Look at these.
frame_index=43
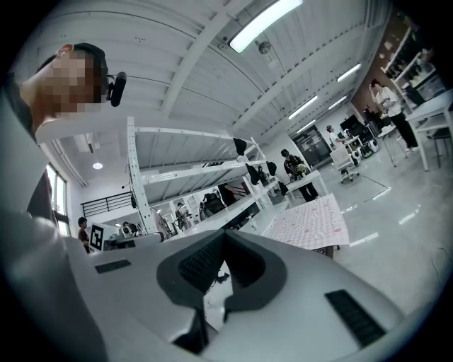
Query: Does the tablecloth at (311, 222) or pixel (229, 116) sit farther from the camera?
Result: Pixel (229, 116)
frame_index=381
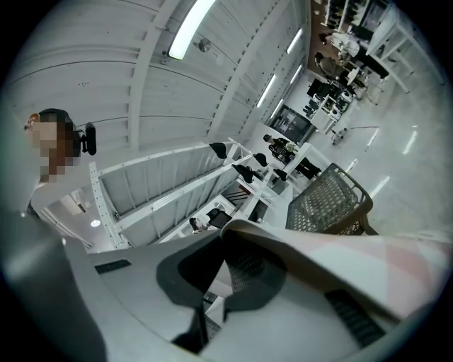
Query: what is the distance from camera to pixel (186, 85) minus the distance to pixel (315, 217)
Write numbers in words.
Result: Seventy-two centimetres
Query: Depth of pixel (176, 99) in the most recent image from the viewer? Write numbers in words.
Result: One hundred twenty-eight centimetres
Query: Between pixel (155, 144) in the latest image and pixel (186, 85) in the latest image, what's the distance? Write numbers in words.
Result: One hundred four centimetres
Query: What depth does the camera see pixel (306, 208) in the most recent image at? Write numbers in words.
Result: Sixty-one centimetres
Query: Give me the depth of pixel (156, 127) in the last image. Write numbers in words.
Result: One hundred thirty-five centimetres
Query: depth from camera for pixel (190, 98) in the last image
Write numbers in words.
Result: One hundred forty-four centimetres
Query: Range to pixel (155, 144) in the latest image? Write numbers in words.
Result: One hundred fifty-two centimetres
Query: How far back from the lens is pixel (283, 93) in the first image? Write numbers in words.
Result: Two hundred nineteen centimetres
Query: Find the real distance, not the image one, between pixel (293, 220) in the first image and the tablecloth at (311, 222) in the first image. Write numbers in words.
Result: Twenty-three centimetres
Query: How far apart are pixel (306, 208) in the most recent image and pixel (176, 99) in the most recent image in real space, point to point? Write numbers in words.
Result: Two hundred centimetres
